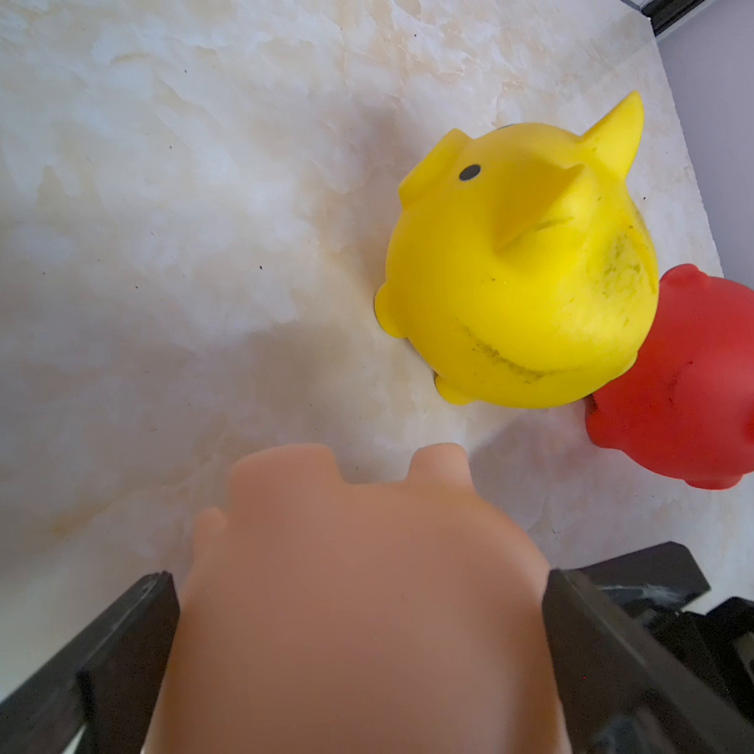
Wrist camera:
If I want the fingers aimed exactly at the yellow piggy bank at (520, 271), how do I shift them without going forward? -> right by 5.5 cm, up by 5.0 cm
How far is the red piggy bank at (717, 401) from the end effector fingertips? -> 22.7 cm
How deep is the yellow piggy bank at (520, 271) relative to the fingertips, in the gripper's pointing direction? -> 7.4 cm
